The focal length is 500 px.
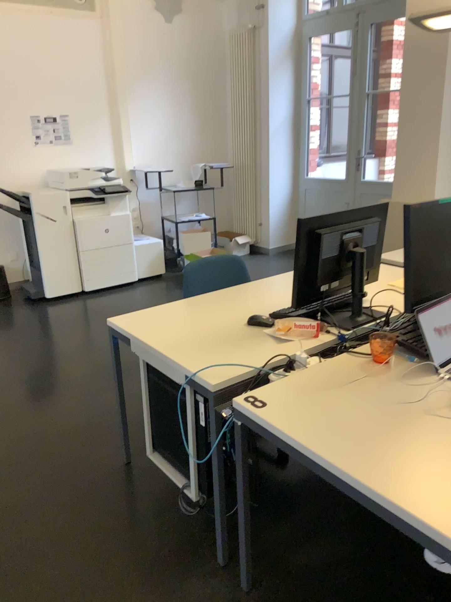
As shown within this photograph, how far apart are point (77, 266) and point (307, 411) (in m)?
3.88

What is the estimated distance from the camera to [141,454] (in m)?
2.30

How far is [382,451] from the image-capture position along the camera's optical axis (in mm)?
1219

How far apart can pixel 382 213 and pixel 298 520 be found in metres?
1.30

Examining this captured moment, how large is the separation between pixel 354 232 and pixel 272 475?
1.13 meters

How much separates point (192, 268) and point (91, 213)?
2.58m

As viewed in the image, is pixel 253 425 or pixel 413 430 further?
pixel 253 425

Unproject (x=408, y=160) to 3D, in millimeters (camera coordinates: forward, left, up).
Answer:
(3514, -1296, 945)

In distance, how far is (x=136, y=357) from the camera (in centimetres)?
198

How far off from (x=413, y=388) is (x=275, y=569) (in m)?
0.85

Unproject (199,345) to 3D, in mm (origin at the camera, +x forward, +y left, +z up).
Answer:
(1867, 93, -192)

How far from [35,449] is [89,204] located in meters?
2.89

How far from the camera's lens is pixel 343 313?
2088 mm

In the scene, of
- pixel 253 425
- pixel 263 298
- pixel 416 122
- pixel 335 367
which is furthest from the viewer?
pixel 416 122

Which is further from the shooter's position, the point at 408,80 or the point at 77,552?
the point at 408,80

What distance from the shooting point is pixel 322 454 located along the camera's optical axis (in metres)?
1.22

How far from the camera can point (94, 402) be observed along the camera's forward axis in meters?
2.91

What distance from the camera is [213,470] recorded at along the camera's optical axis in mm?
1856

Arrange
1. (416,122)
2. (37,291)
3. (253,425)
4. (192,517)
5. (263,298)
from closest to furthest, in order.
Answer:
(253,425), (192,517), (263,298), (416,122), (37,291)

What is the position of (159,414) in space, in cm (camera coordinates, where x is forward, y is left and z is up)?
(202, 26, -48)

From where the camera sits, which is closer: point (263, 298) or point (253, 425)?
point (253, 425)

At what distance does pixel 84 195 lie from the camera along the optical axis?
4.83 m

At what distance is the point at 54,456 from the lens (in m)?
2.43
